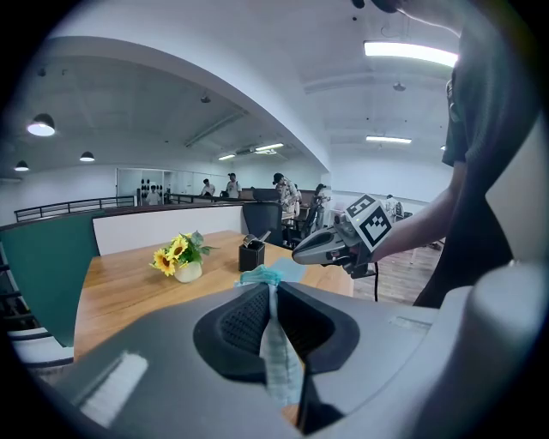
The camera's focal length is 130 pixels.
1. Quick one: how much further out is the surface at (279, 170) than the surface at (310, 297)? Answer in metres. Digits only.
5.04
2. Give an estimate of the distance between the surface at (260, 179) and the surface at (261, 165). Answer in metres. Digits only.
0.66
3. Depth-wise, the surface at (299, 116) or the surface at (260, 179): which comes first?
surface at (299, 116)
